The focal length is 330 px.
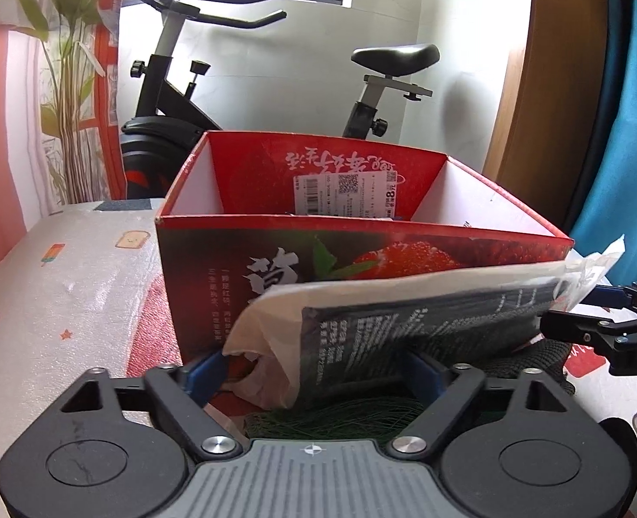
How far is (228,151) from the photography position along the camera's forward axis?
1.086 feet

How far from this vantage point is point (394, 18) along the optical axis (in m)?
0.904

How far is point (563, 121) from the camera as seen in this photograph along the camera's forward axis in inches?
22.02

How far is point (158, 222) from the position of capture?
0.139 meters

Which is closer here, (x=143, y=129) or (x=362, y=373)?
(x=362, y=373)

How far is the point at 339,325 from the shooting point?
0.373 feet

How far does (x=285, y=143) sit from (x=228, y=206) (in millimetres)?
98

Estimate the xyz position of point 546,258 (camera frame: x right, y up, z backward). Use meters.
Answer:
(0.176, 0.002, -0.205)

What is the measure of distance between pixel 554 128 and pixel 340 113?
72.7 centimetres

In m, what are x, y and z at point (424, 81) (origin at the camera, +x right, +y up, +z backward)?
(0.360, 0.606, -0.941)

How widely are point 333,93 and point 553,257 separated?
40.10 inches

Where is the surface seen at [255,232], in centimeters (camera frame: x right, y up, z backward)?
(-3.0, 1.3, -15.2)

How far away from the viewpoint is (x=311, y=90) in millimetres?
1019

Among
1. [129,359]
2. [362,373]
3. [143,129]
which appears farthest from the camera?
[143,129]

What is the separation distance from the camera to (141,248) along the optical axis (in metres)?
0.338

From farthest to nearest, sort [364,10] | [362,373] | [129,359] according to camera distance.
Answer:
[364,10]
[129,359]
[362,373]

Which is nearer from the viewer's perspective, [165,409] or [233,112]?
[165,409]

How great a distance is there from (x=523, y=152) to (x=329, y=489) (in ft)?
2.561

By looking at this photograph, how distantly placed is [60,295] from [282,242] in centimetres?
26.2

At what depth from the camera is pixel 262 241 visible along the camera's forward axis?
15.5 centimetres

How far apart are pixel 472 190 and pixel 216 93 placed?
0.958m

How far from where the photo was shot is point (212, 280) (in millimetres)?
161

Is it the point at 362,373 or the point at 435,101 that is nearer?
the point at 362,373
